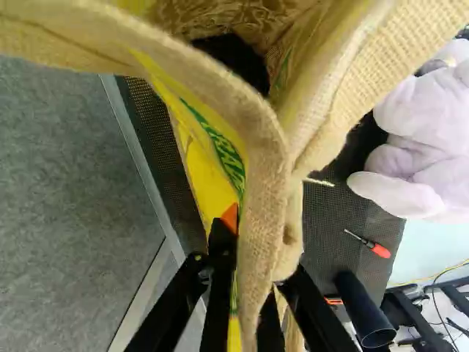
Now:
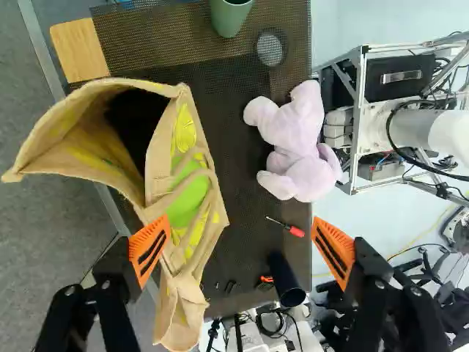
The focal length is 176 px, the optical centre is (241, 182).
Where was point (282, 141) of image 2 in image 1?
[420, 130]
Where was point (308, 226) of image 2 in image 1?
[394, 246]
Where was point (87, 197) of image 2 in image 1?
[133, 196]
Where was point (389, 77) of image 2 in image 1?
out of view
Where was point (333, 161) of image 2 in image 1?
out of view
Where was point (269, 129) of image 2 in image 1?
[399, 111]
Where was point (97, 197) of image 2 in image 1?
[143, 195]
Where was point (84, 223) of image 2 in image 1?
[130, 230]
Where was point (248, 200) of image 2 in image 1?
[325, 208]
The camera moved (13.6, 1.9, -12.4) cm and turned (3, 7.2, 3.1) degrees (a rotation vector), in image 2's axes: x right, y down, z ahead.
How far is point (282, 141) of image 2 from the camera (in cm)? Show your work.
Same point in image 1: (420, 130)
Lens distortion: too large to triangulate
Estimated depth ≈ 41.9 cm
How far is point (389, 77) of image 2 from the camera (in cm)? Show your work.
Same point in image 1: out of view, so can't triangulate
Estimated depth ≈ 63.1 cm
